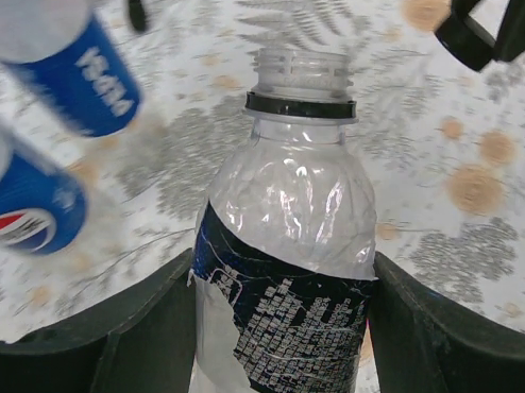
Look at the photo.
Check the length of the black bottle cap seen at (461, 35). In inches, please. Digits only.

1.0

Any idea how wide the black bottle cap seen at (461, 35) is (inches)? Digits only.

0.7

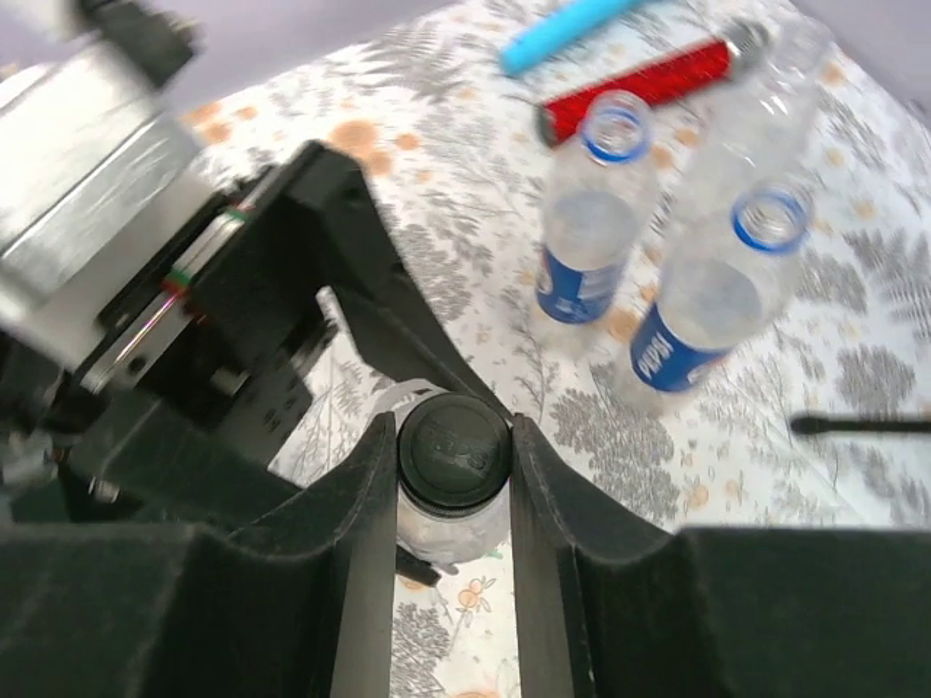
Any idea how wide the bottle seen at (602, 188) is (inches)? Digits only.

2.2

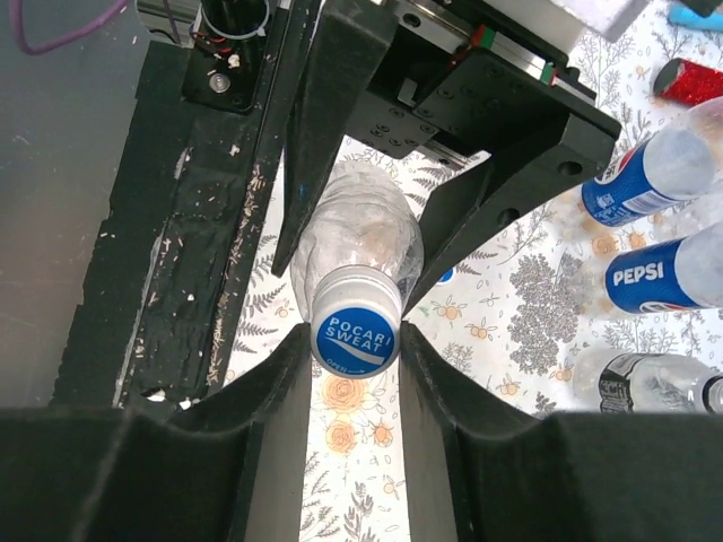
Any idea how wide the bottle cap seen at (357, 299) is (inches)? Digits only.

1.1

